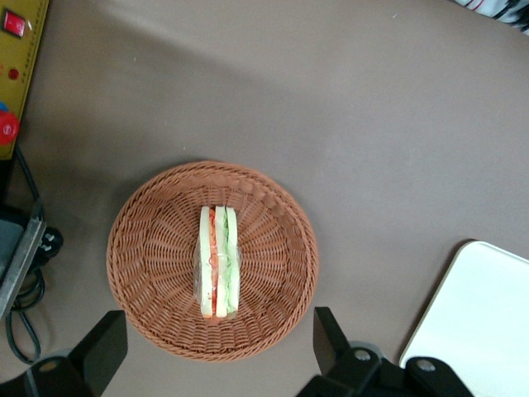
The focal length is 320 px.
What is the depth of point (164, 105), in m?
0.458
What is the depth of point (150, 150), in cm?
46.7
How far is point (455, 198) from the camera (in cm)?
49.9
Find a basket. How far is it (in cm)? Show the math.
Position in the image: (158, 224)
Endpoints: (108, 240), (315, 282)
Apparent size = sqrt((315 - 108)^2 + (282 - 240)^2) = 211 px
Actual size: about 29.2 cm
Depth = focal length * actual size / apparent size = 320 * 29.2 / 211 = 44.3 cm
